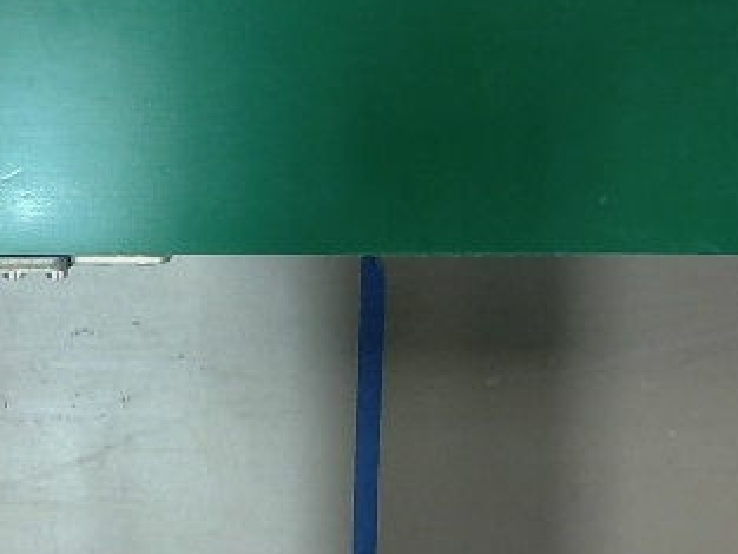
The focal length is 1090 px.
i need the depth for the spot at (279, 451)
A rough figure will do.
46 centimeters
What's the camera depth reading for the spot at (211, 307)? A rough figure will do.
44 centimeters
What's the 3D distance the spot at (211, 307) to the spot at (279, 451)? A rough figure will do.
7 centimeters
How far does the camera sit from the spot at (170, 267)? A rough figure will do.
44 centimeters
